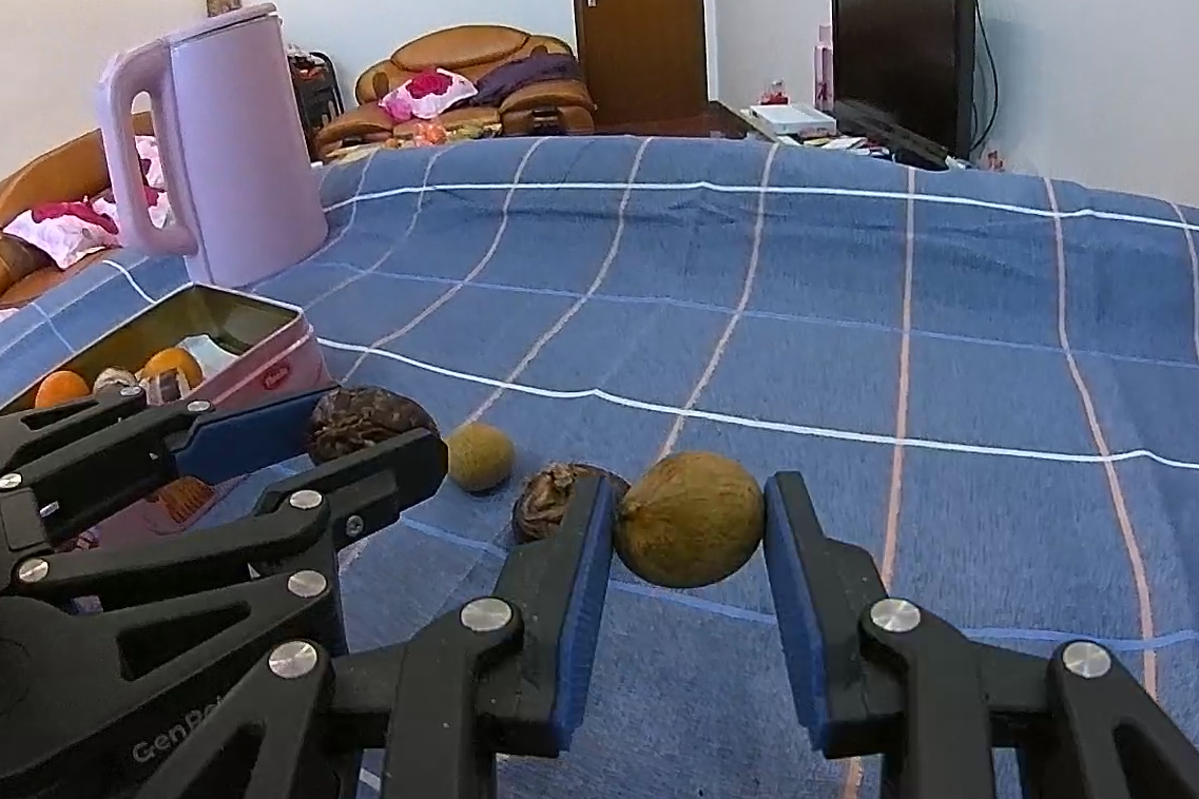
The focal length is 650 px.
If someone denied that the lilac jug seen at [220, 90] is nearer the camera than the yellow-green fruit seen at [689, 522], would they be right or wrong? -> right
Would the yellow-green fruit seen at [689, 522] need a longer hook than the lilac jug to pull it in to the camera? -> no
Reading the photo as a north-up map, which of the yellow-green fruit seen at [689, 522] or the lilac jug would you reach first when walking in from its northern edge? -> the lilac jug
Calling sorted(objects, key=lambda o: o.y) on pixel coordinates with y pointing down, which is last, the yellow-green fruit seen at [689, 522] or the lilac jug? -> the yellow-green fruit
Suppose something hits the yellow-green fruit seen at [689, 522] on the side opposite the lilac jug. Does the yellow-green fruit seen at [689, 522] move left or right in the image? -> left
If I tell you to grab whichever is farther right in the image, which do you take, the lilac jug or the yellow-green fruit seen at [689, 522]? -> the yellow-green fruit
